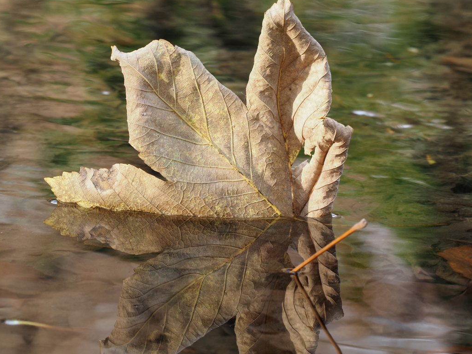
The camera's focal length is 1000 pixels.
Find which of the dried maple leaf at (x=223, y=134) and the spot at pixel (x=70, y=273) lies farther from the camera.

the dried maple leaf at (x=223, y=134)

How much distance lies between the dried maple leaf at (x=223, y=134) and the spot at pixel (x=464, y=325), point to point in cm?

13.3 centimetres

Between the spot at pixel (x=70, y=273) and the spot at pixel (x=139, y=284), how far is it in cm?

2.7 centimetres

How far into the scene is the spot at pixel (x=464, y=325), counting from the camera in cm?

34.5 centimetres

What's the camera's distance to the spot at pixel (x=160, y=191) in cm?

42.3 centimetres

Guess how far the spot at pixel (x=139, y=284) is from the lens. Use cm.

36.2 centimetres

